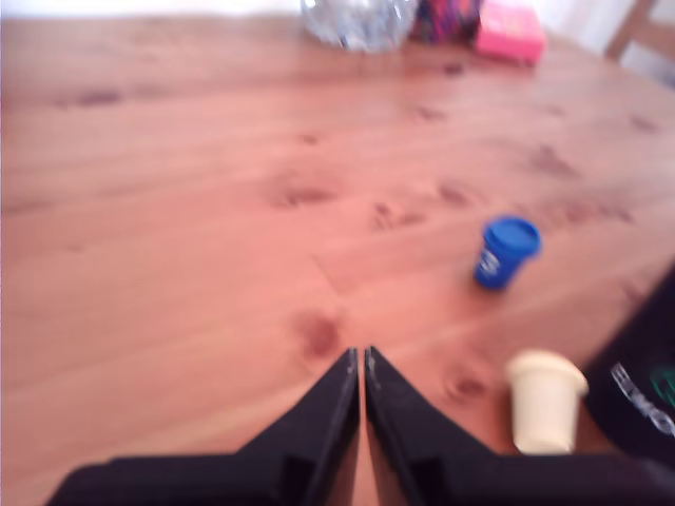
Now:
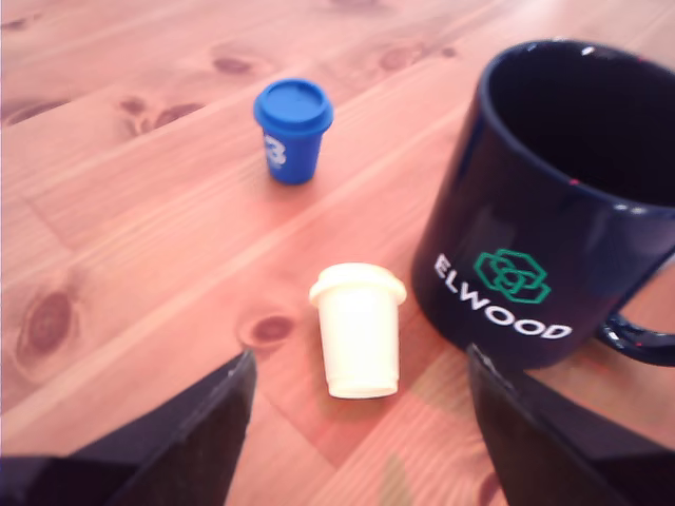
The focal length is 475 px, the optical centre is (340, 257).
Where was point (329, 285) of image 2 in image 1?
[529, 363]
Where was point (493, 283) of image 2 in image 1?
[663, 394]
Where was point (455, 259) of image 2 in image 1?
[629, 370]
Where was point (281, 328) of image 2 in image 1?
[476, 388]
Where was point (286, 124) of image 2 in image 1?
[505, 246]
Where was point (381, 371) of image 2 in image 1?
[561, 437]
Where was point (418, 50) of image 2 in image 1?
[598, 210]
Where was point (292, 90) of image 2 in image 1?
[511, 223]
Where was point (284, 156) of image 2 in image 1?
[497, 269]
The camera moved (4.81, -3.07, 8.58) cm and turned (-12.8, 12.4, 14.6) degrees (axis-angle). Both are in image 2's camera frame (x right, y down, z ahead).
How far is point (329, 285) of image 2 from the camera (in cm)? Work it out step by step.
Same point in image 1: (529, 363)
Lens distortion: small
With the camera's turn undone = (529, 363) rotated by (12.8, -12.4, -14.6) degrees = (422, 218)
Disparity in x = 422 − 329 = 93 px
Pixels from centre = 422 − 340 = 82 px
Depth = (focal length × move right − pixels from centre × move ahead) / disparity = (475 × 4.81 − 82 × 8.58) / 93 = (2284.75 − 703.56) / 93 = 1581.19 / 93 = 17.0 cm
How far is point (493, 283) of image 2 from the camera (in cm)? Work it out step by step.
Same point in image 1: (663, 394)
Lens distortion: small
With the camera's turn undone = (663, 394) rotated by (12.8, -12.4, -14.6) degrees = (534, 214)
Disparity in y = 214 − 283 = -69 px
Pixels from centre = 214 − 257 = -43 px
Depth = (focal length × move down − pixels from centre × move ahead) / disparity = (475 × (-3.07) − (-43) × 8.58) / (-69) = (-1458.25 − (-368.94)) / (-69) = -1089.31 / (-69) = 15.8 cm
